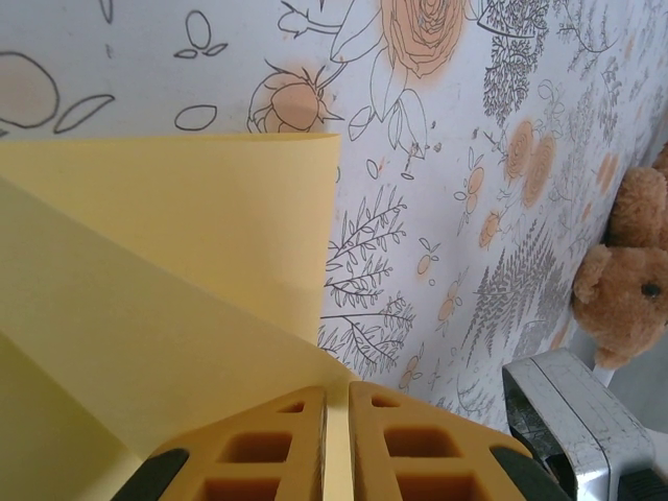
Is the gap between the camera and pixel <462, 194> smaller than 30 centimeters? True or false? True.
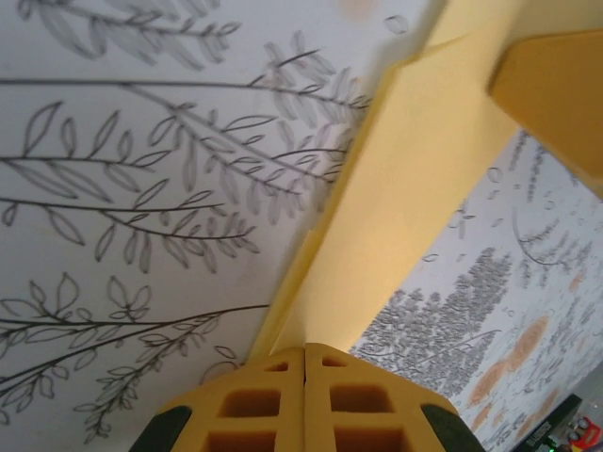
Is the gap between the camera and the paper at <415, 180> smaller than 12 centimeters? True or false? True.
